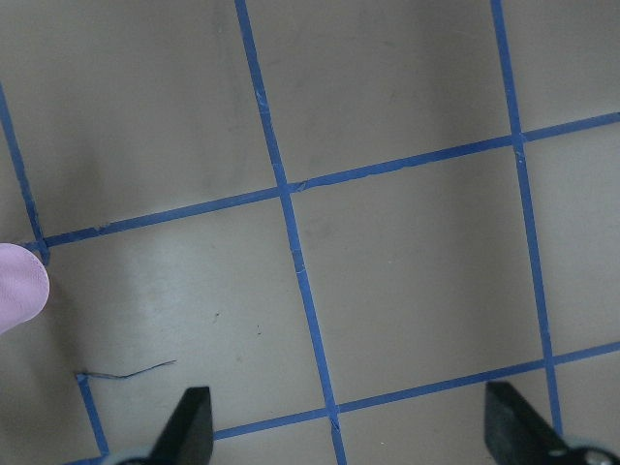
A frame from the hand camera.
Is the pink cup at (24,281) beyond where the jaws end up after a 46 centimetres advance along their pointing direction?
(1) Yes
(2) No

2

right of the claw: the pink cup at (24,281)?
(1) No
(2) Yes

1

